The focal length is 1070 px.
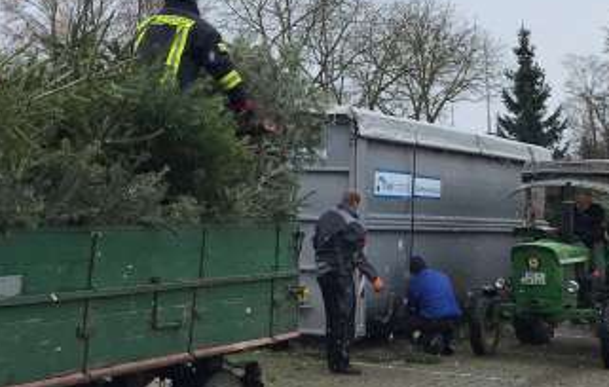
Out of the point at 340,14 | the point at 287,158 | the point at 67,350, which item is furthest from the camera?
the point at 340,14

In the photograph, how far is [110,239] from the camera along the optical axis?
471 centimetres

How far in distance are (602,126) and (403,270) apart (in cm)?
4042

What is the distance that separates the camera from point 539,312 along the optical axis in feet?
40.2

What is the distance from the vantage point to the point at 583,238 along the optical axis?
42.7 feet

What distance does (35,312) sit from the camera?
423 cm

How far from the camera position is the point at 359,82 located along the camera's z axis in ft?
111

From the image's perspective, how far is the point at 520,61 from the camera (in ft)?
150

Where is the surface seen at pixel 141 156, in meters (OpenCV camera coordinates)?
(-0.77, -0.17, 5.03)

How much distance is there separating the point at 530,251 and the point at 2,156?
8917mm

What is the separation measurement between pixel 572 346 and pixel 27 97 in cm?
1066

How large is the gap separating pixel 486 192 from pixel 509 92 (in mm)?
30945

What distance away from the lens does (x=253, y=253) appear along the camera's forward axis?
5937 mm

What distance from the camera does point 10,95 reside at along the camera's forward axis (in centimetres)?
451

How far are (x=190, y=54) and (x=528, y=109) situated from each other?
135 ft

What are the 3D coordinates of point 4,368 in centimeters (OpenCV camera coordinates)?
(-115, 68, 409)

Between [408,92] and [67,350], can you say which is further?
[408,92]

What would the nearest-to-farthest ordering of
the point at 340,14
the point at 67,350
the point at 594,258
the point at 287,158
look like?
the point at 67,350 → the point at 287,158 → the point at 594,258 → the point at 340,14

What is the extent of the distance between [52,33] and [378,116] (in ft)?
23.8

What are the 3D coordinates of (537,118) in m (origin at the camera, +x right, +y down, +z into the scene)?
(9.61, -3.15, 45.67)

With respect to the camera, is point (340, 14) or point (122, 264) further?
point (340, 14)

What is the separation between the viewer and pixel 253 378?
20.8 feet
